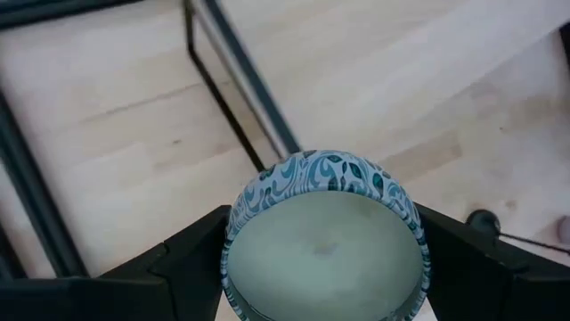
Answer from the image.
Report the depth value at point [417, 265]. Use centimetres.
Around 8.4cm
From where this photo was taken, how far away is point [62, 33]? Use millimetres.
Around 329mm
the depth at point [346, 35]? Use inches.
Around 10.2in
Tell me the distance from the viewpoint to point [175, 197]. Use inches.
Around 14.4in
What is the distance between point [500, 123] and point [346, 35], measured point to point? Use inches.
Around 15.4in
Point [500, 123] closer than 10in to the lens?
No
